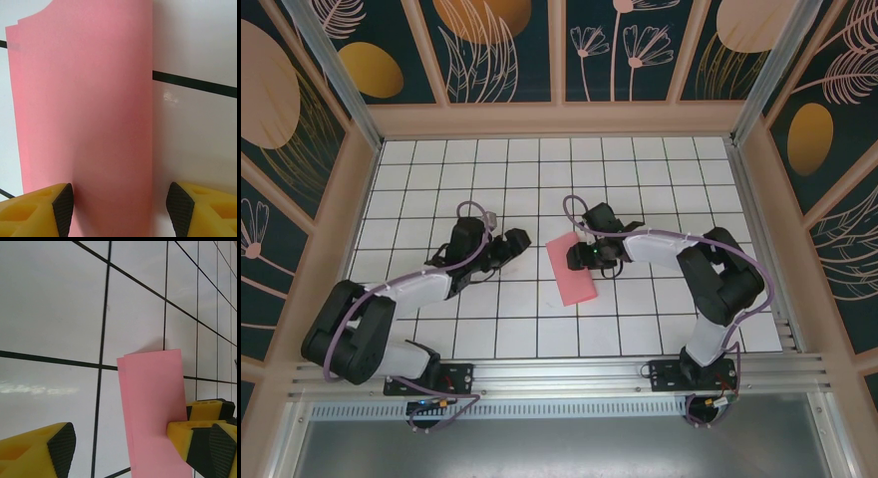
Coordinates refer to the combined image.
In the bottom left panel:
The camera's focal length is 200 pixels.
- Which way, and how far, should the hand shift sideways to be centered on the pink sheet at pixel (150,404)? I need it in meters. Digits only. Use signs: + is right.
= 0.010
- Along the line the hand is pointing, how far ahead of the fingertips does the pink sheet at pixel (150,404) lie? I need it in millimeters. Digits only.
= 105
